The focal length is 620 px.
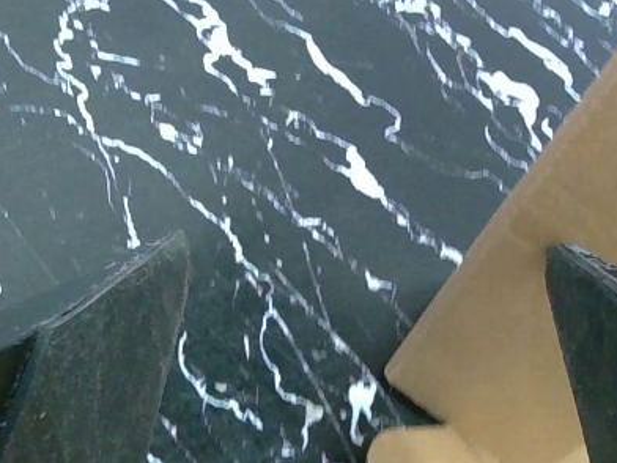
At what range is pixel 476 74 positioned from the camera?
13.27 inches

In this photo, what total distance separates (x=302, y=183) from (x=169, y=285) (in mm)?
129

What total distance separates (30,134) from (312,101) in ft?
0.392

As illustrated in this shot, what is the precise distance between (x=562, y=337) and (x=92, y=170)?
17.9 centimetres

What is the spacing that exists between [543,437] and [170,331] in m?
0.129

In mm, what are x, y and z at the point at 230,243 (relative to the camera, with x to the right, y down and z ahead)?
(-29, 4, 237)

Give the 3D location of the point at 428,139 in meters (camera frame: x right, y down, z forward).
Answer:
(0.060, -0.045, 0.297)

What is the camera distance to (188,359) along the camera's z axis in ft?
0.689

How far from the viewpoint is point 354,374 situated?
22.2 cm

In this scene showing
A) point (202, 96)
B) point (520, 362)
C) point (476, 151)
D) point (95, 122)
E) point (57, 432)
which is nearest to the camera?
point (57, 432)

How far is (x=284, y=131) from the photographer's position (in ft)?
0.900

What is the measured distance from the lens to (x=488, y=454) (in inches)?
8.44

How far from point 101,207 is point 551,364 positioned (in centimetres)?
16.3

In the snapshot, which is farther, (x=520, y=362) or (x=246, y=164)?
(x=246, y=164)

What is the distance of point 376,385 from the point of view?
222 millimetres

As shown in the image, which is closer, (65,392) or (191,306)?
(65,392)

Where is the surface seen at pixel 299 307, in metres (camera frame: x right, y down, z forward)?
(-0.003, 0.028, 0.230)

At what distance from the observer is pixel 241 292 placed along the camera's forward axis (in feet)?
0.747

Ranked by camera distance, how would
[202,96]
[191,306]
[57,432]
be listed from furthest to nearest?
[202,96], [191,306], [57,432]

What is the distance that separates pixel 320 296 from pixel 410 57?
161mm

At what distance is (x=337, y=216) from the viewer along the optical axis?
25.7 centimetres

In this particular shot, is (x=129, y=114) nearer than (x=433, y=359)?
No

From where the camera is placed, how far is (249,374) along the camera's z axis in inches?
8.36
